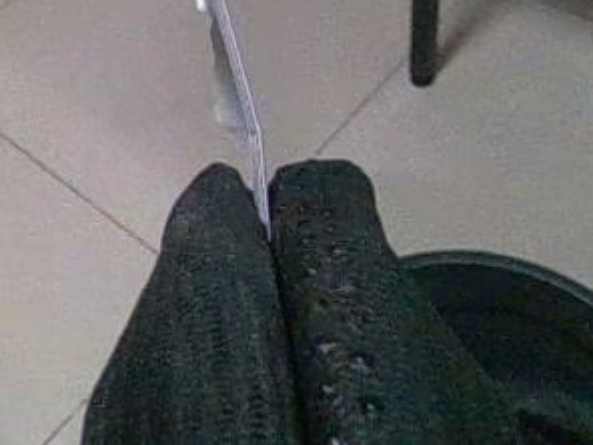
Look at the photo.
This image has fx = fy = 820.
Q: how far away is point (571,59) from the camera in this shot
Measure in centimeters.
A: Around 91.8 centimeters.
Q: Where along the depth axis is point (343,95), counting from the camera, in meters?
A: Around 0.917 meters.
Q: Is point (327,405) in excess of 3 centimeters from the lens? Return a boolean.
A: True
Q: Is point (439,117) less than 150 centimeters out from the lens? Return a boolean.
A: True
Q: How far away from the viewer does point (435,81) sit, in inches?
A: Around 36.1 inches.
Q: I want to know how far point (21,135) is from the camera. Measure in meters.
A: Around 0.933 meters.
